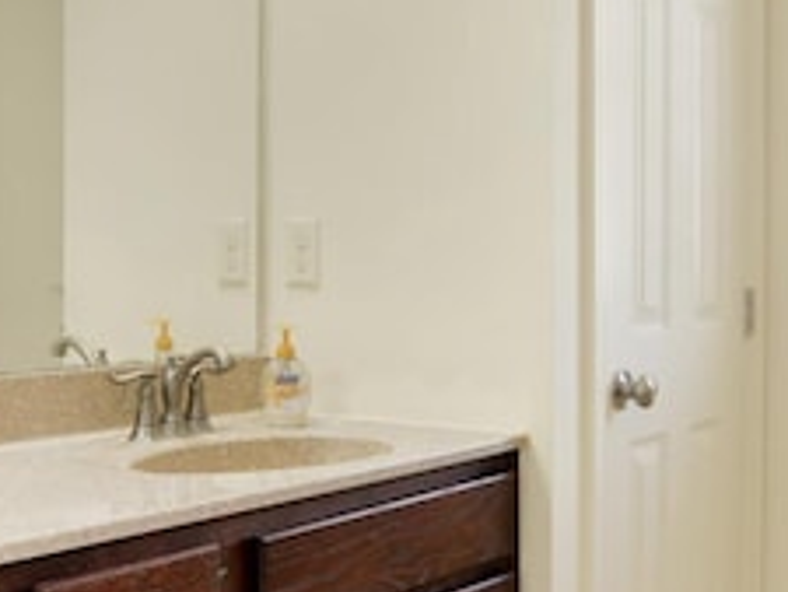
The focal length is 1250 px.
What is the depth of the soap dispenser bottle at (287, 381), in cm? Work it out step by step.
Endpoints: (287, 325), (287, 425)
Physical size ≈ 17.0 cm
Size in the image = 425 − 325 = 100 px
Distance = focal length × physical size / size in the image = 1250 × 17.0 / 100 = 212.5 cm
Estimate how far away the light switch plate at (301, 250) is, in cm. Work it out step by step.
Endpoints: (304, 218), (303, 290)
Physical size ≈ 12.9 cm
Size in the image = √((304 − 303)² + (290 − 218)²) = 72 px
Distance = focal length × physical size / size in the image = 1250 × 12.9 / 72 = 224.0 cm
